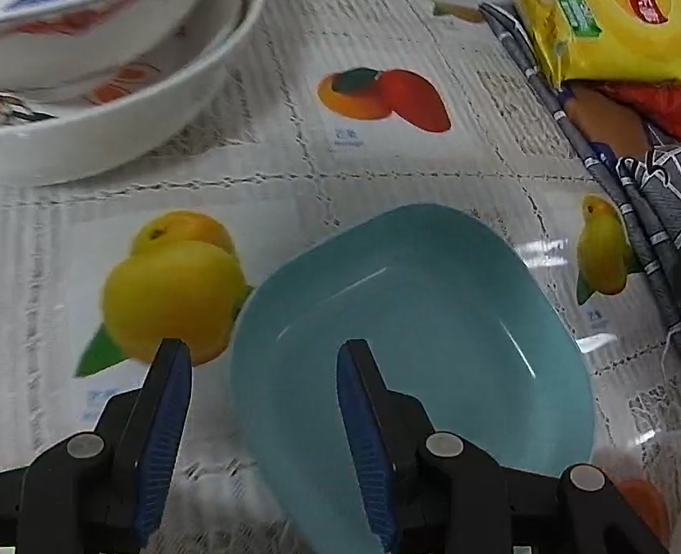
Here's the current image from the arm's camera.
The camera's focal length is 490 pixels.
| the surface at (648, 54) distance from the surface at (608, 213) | 13.4 centimeters |
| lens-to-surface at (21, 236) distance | 17.0 centimeters |
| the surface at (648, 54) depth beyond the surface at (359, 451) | 18.8 centimeters |
